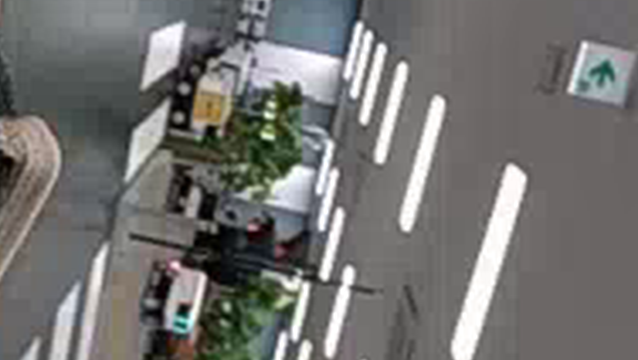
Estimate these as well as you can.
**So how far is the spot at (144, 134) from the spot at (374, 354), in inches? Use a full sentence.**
Measured point to point, the spot at (144, 134) and the spot at (374, 354) are 124.2 in apart.

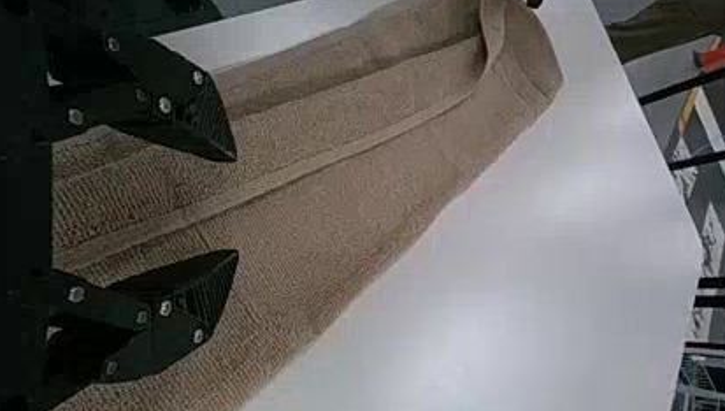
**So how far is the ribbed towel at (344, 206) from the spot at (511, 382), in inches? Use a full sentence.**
Measured point to point, the ribbed towel at (344, 206) and the spot at (511, 382) are 8.7 in apart.

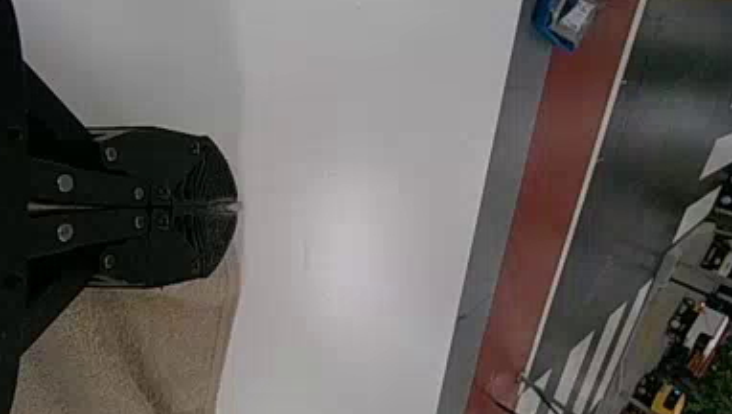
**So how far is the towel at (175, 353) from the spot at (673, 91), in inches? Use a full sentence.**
Measured point to point, the towel at (175, 353) and the spot at (673, 91) are 164.7 in apart.

